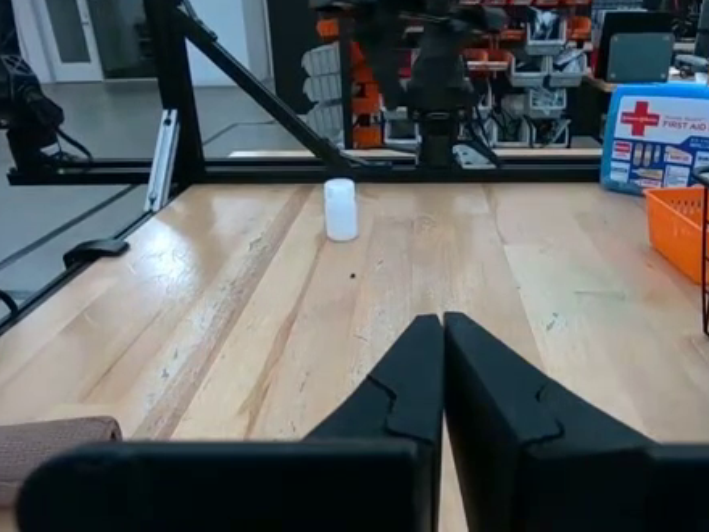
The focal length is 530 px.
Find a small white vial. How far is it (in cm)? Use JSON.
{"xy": [340, 187], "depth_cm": 55.4}
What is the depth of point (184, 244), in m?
0.573
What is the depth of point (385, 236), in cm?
58.0
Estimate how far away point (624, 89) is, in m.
0.656
